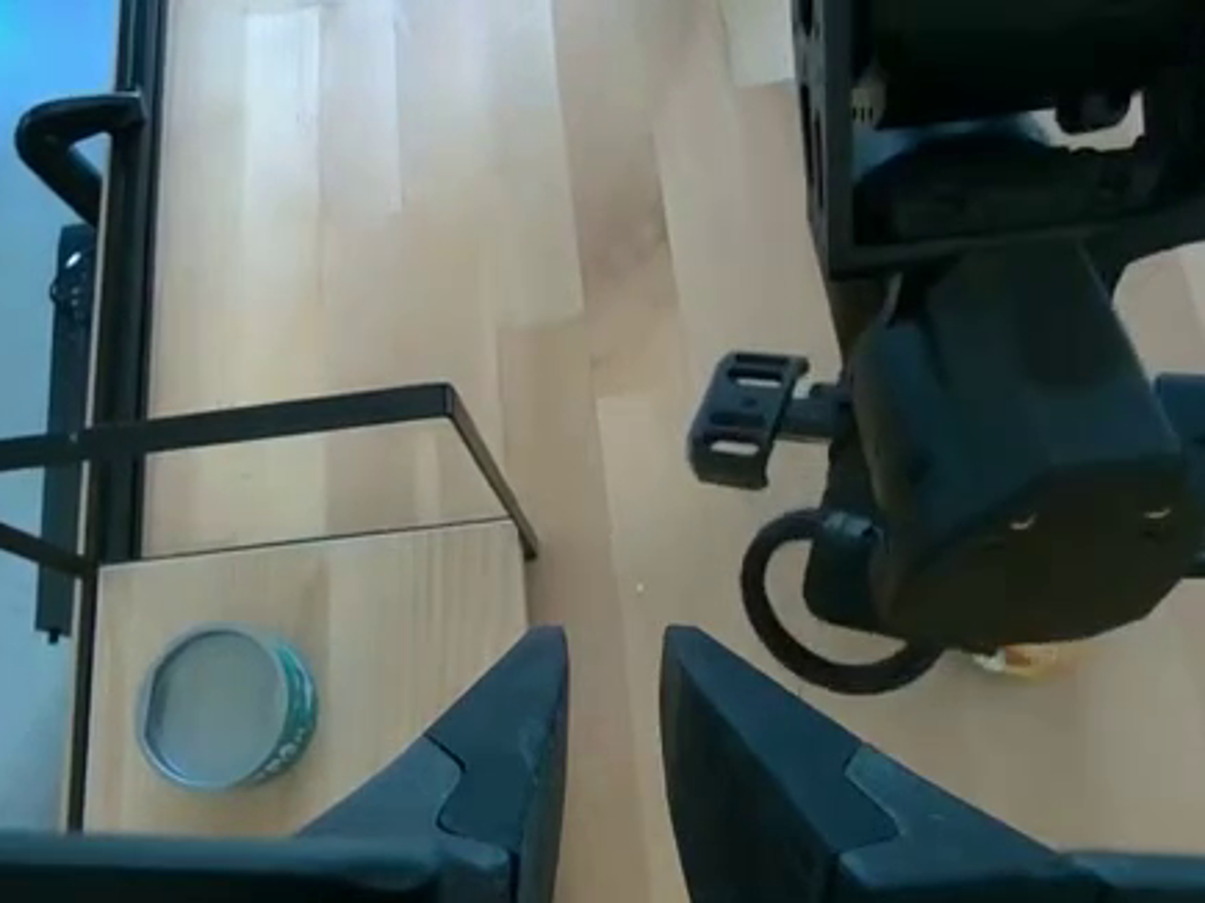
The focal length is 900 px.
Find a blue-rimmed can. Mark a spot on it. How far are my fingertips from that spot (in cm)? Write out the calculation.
Where the fingertips would meet: at (608, 664), depth ≈ 11.0 cm
Blue-rimmed can: at (225, 702), depth ≈ 36.1 cm
Ahead = object depth - fingertip depth = 36.1 - 11.0 = 25.1 cm
Right of the fingertips ≈ -13.1 cm
Down from the fingertips ≈ 5.9 cm
Distance = √(ahead² + right² + down²) = √(25.1² + (-13.1)² + 5.9²) = 28.9 cm
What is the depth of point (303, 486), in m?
0.460
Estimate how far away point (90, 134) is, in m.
0.542
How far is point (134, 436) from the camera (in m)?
0.276
